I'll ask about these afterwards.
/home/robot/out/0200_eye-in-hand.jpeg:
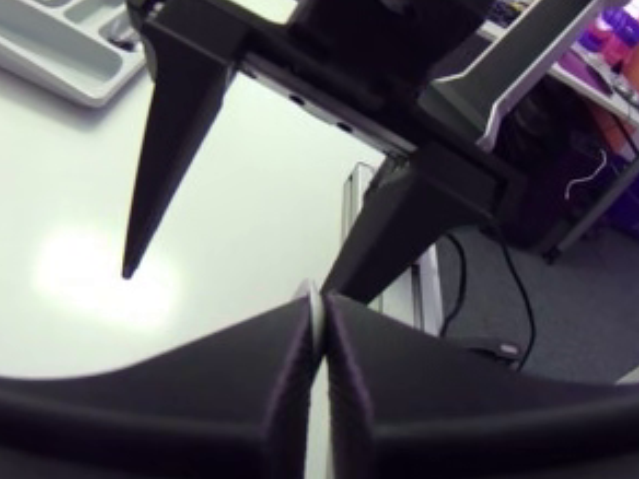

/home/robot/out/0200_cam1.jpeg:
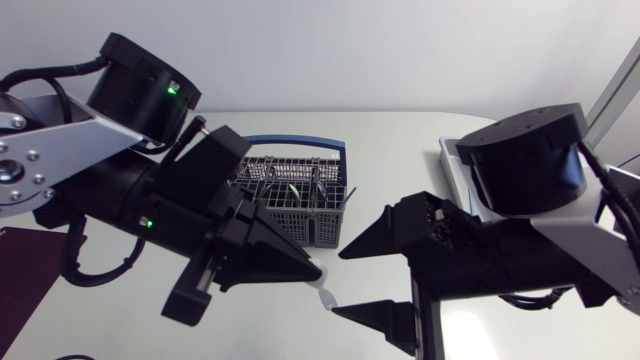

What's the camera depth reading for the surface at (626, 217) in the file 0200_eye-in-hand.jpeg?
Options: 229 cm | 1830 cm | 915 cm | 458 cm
229 cm
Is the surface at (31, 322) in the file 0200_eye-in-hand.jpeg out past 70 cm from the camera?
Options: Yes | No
No
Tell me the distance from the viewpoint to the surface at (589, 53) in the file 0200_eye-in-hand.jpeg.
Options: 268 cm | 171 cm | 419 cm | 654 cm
171 cm
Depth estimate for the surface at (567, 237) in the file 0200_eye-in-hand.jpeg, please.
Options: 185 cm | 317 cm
185 cm
